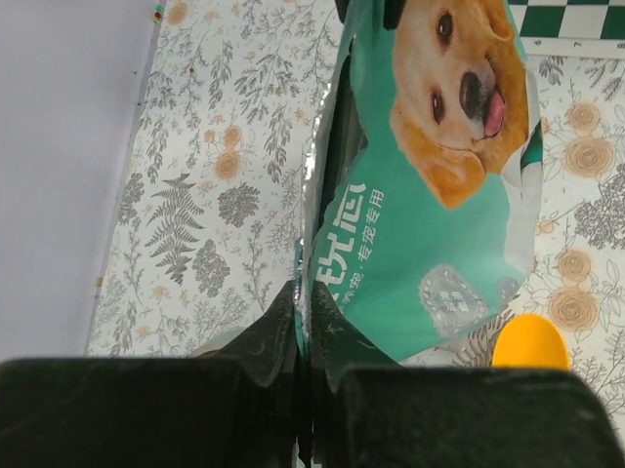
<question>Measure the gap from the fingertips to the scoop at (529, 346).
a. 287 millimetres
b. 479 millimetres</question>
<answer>a</answer>
